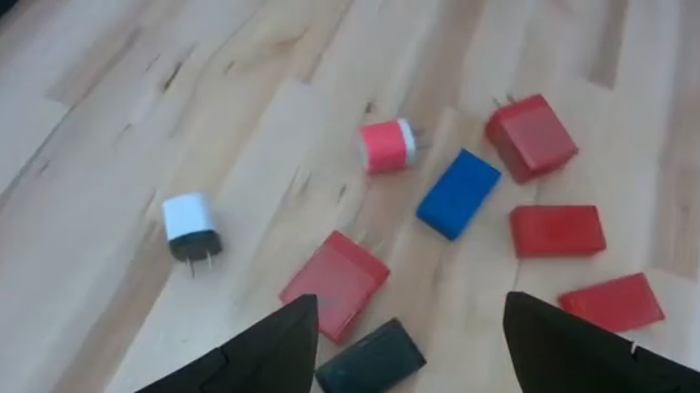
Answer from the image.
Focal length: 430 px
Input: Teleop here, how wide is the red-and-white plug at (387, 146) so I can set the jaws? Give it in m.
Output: Roughly 0.035 meters.
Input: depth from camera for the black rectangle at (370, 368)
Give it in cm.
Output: Roughly 25.3 centimeters.
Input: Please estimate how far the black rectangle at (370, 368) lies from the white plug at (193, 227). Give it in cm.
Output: Roughly 13.7 centimeters.
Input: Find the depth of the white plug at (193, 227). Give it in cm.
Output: Roughly 25.9 centimeters.
